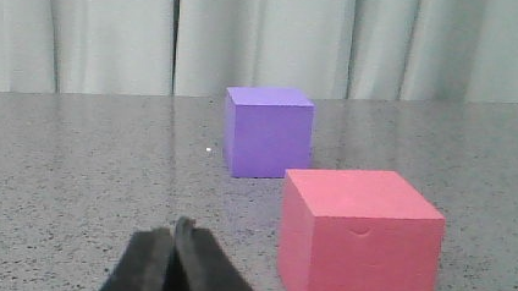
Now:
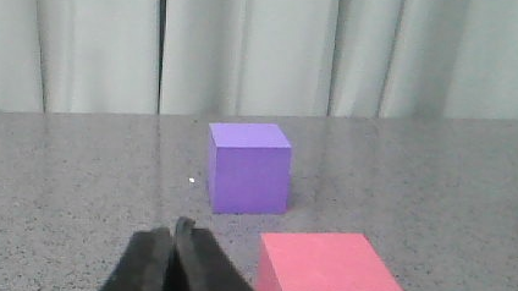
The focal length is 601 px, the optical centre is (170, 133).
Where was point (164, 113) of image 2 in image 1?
[178, 94]
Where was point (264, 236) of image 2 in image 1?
[290, 173]
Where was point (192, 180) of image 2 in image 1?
[208, 149]
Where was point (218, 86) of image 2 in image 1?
[234, 68]
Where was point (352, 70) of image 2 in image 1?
[372, 50]
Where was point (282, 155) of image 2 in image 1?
[304, 114]
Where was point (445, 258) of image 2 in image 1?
[479, 218]
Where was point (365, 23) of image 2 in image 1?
[386, 1]
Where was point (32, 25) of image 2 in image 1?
[46, 3]
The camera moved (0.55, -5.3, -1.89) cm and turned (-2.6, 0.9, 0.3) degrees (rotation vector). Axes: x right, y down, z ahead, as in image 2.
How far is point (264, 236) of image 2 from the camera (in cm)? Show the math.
Same point in image 1: (290, 173)
Lens distortion: small
Without the rotation = (290, 173) rotated by (2.6, -0.9, -0.3) degrees = (280, 145)
Parallax in y = 145 - 236 = -91 px
Pixels from centre = 145 - 133 = 12 px
Depth = (focal length · move down - pixels from centre · move ahead) / parallax = (601 · (-5.3) - 12 · (-1.89)) / (-91) = (-3185.3 - (-22.68)) / (-91) = -3162.62 / (-91) = 34.8 cm
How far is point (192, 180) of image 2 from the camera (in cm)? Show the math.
Same point in image 1: (208, 149)
Lens distortion: small
Without the rotation = (208, 149) rotated by (2.6, -0.9, -0.3) degrees = (199, 122)
Parallax in y = 122 - 180 = -58 px
Pixels from centre = 122 - 133 = -11 px
Depth = (focal length · move down - pixels from centre · move ahead) / parallax = (601 · (-5.3) - (-11) · (-1.89)) / (-58) = (-3185.3 - 20.79) / (-58) = -3206.09 / (-58) = 55.3 cm
